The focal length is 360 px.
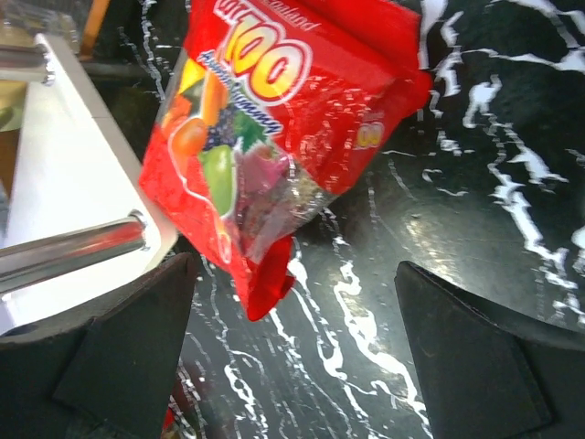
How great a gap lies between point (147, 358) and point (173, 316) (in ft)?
0.071

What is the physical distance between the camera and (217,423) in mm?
390

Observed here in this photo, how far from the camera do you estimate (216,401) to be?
380 mm

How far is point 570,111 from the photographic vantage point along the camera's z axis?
148mm

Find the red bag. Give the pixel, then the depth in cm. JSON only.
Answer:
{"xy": [274, 119], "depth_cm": 14.9}

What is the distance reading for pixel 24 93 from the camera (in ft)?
1.131

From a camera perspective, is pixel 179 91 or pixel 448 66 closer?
pixel 448 66

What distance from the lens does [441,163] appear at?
0.602ft

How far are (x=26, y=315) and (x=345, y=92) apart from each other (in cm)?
58.3

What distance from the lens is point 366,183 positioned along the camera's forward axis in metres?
0.211

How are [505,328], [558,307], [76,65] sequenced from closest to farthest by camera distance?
1. [505,328]
2. [558,307]
3. [76,65]

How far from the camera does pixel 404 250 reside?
208mm

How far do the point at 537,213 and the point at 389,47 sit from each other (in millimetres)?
102

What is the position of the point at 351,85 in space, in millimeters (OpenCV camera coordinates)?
(21, -51, 132)

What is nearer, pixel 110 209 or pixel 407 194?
pixel 407 194

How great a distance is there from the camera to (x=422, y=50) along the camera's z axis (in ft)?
0.576

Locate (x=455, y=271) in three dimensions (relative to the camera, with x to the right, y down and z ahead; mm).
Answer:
(86, 26, 193)

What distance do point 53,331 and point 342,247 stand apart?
0.179m
